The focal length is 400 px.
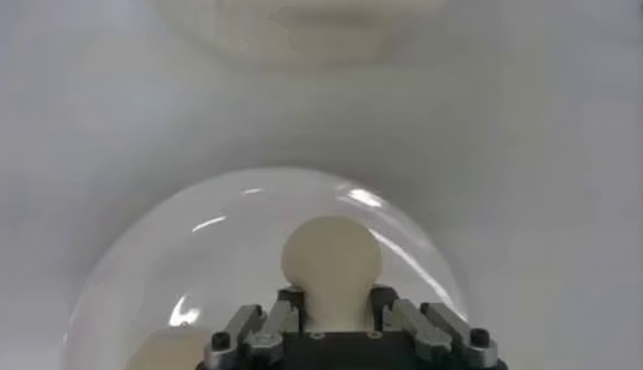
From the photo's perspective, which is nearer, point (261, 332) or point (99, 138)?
point (261, 332)

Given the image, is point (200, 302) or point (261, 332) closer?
point (261, 332)

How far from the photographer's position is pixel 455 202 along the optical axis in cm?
33.8

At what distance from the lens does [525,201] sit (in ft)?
1.139

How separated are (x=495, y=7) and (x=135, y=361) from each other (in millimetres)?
418

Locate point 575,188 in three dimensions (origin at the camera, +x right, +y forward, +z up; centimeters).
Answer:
(22.9, 35.5, -0.3)

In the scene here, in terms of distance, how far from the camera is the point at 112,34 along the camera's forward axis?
30.9cm

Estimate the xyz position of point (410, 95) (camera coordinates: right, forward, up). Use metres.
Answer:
(0.076, 0.339, 0.076)

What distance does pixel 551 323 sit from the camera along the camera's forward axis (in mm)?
344

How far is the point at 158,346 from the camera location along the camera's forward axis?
0.957 feet

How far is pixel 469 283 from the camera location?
1.100ft

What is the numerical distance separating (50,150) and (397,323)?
0.927 ft

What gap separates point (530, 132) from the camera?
1.154ft

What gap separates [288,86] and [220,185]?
0.098m

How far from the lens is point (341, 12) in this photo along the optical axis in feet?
1.095

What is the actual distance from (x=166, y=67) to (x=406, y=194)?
0.719 ft

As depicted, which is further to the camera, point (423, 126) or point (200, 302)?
point (423, 126)

